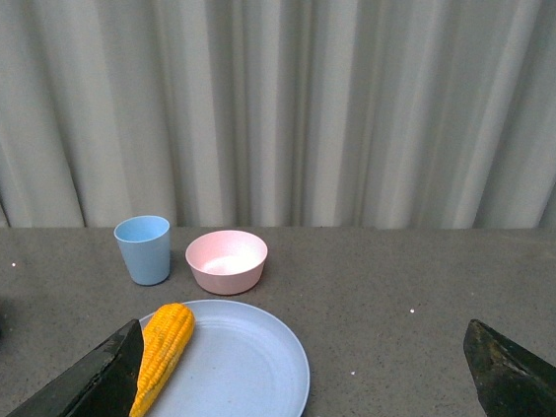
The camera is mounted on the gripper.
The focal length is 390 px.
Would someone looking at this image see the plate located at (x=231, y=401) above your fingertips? No.
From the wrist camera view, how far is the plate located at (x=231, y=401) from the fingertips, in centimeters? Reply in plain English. Straight-line range from the fingertips to the plate located at (x=231, y=401): 33.1 centimeters.
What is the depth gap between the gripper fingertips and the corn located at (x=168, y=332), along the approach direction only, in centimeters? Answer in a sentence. Along the tool axis, the corn located at (x=168, y=332) sits beyond the tool tip by 24.3 centimeters.
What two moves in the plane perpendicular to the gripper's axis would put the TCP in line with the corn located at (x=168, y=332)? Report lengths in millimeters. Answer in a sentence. Aligning the claw with the corn located at (x=168, y=332) in the gripper's frame takes 113 millimeters left and 230 millimeters down.
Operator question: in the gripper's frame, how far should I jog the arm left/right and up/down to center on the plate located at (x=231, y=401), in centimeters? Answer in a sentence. To center the plate located at (x=231, y=401) on the tool axis, the gripper moves 4.2 centimeters left and 27.1 centimeters down.
